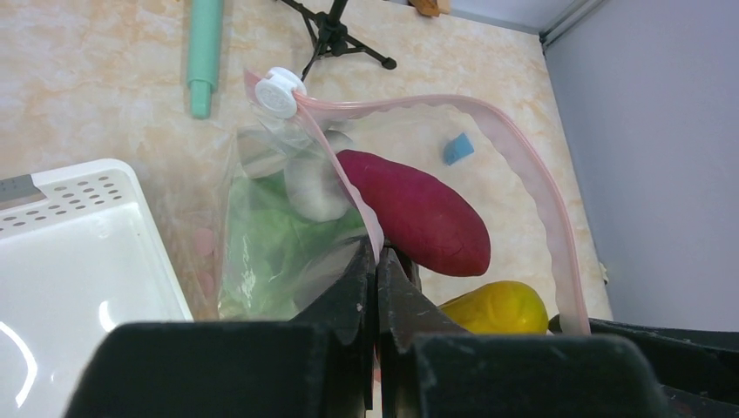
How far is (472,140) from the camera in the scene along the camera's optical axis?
0.578 metres

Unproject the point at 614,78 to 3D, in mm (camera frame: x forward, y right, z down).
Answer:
(648, 416, -227)

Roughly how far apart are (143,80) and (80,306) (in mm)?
243

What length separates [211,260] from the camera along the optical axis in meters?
0.391

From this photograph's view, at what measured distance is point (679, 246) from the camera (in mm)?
569

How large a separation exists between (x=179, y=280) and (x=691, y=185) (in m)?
0.697

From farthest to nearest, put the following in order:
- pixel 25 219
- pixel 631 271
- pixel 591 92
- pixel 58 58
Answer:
1. pixel 591 92
2. pixel 631 271
3. pixel 58 58
4. pixel 25 219

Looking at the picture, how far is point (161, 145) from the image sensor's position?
15.81 inches

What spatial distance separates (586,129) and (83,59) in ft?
2.517

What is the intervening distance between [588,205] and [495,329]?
0.612 metres

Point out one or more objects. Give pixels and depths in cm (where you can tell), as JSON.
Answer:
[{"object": "zipper", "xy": [523, 165]}, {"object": "teal cylinder", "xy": [205, 52], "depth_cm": 41.7}]

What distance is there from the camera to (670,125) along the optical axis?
573 mm

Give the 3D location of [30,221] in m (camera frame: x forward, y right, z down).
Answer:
(0.323, -0.300, 0.011)

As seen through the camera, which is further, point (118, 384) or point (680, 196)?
point (680, 196)

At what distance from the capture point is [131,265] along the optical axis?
14.16 inches

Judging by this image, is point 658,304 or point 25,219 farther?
point 658,304

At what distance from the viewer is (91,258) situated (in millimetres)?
349

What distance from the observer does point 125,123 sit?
1.291ft
